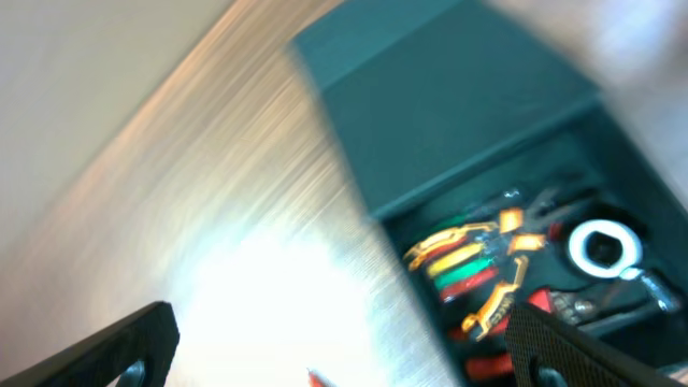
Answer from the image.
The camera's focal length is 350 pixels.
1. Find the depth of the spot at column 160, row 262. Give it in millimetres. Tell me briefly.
442 mm from the camera.
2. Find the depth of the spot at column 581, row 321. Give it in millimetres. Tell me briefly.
I'd estimate 304 mm.
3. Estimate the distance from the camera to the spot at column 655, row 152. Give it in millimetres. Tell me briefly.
About 303 mm.
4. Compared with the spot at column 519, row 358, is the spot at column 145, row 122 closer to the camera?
No
